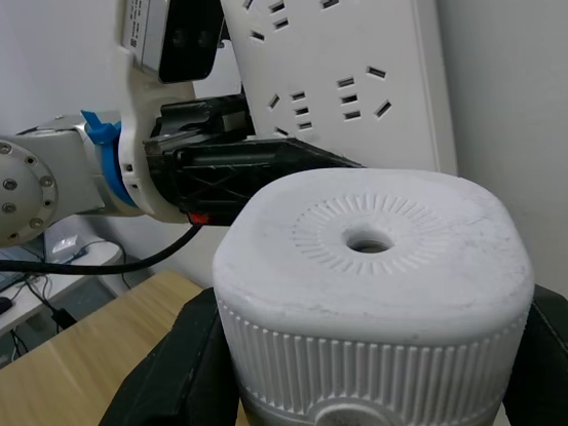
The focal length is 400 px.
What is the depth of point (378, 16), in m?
0.12
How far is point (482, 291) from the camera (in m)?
0.06
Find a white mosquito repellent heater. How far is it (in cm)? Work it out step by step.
Position in the image: (370, 276)
Edges: (216, 298), (520, 341)
Apparent span = sqrt((520 - 216)^2 + (341 - 298)^2) = 307 px
True span: about 5.1 cm
Depth = focal length * true span / apparent span = 400 * 5.1 / 307 = 6.6 cm
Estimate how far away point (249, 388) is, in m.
0.07
